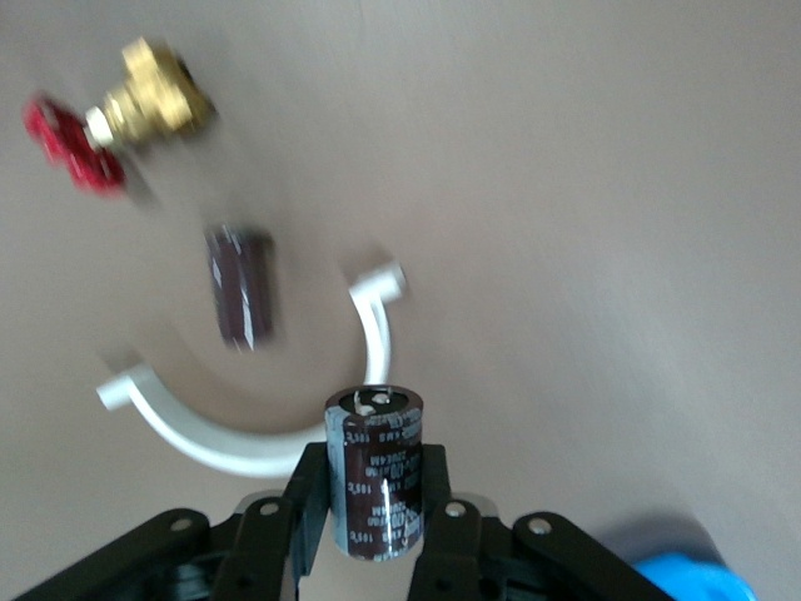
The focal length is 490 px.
Q1. If the left and right halves of the photo were swapped, would the red handle end up in the right half?
A. yes B. no
A1. A

Q2. To push the electrolytic capacitor closer to the red handle, which way in the camera image should the gripper shove it, left or right?
A. right B. left
A2. B

Q3. If each object's y is its pixel distance from the top edge of the image, which is nearer zero, the electrolytic capacitor or the red handle?
A. the electrolytic capacitor B. the red handle
A3. B

Q4. Suppose you tipped the photo onto its side so its top edge faced right. Which of the red handle or the electrolytic capacitor would sit nearer the right edge?
A. the electrolytic capacitor B. the red handle
A4. B

